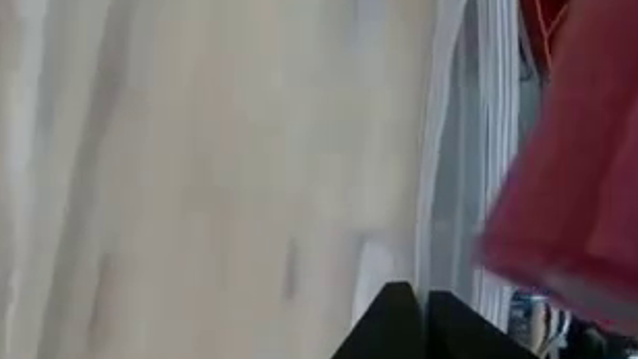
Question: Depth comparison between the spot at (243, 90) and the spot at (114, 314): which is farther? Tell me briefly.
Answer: The spot at (243, 90).

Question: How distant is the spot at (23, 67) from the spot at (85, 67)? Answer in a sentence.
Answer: It's about 0.8 inches.

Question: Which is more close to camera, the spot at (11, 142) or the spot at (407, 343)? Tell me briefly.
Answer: Looks like the spot at (407, 343).

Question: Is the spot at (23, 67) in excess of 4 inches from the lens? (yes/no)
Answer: yes

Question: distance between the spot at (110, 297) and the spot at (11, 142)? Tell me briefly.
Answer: 2.1 inches

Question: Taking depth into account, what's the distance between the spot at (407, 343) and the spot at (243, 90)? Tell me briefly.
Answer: 7.7 inches

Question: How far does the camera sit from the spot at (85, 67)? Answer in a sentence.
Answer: The spot at (85, 67) sits about 7.4 inches away.

